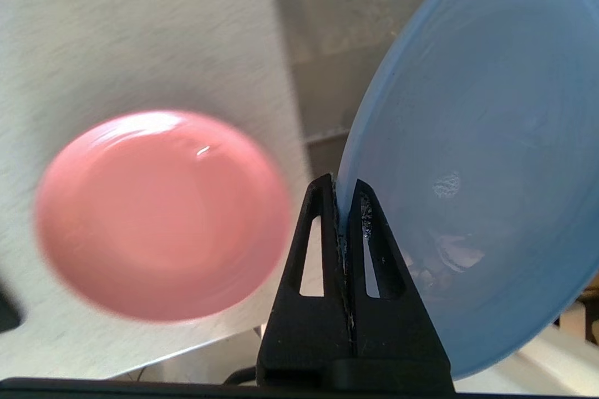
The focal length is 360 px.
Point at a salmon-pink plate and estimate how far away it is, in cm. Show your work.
Position in the image: (160, 213)
Opposite edges: (36, 216), (292, 216)
Apparent size = 292 - 36 = 256 px
True size ≈ 20.1 cm
Depth = focal length · true size / apparent size = 360 · 20.1 / 256 = 28.3 cm
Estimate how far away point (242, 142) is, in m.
0.294
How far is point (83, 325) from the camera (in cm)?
34.1
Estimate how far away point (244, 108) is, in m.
0.301
